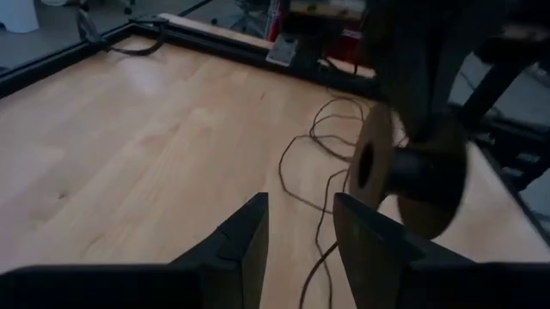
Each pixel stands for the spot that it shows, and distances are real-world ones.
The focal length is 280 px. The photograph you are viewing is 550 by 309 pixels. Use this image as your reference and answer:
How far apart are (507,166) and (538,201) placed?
187.0 centimetres

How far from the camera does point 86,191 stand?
279 mm

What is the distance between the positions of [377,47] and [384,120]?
48 mm

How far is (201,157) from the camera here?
35.4 centimetres

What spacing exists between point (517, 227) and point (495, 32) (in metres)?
0.351

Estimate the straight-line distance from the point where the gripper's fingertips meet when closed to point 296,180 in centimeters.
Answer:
25.1

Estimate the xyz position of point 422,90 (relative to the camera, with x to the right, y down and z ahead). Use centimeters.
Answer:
(8.5, -3.9, 16.2)

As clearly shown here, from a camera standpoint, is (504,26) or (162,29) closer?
(504,26)

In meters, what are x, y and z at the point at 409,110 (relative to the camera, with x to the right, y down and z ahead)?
(0.079, -0.028, 0.164)

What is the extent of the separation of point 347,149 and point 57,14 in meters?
3.222

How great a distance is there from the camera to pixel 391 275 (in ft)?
0.208

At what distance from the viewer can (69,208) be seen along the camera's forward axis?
0.261 meters

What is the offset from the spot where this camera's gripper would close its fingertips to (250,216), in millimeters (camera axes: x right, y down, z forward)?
(-18, -1, -28)

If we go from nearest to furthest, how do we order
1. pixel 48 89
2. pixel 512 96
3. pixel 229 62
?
pixel 48 89
pixel 229 62
pixel 512 96

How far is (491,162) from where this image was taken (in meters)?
0.505

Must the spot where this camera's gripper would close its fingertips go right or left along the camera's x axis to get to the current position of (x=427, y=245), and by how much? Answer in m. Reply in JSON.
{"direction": "right", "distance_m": 0.026}

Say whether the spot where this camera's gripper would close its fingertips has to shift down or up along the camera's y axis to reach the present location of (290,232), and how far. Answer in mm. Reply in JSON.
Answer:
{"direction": "down", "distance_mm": 62}

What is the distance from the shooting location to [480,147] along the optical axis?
1.789 feet

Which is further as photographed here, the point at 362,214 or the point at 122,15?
the point at 122,15

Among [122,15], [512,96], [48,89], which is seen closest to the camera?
[48,89]

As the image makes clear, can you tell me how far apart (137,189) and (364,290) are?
0.279 m

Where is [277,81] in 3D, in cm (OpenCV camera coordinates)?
(0.1, -15.4, 56.6)

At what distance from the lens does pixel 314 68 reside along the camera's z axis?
59.6 cm

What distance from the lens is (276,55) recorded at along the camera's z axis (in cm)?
60.5

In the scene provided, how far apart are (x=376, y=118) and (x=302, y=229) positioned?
16.6cm

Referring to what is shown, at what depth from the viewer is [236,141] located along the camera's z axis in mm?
393

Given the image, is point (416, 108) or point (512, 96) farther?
point (512, 96)
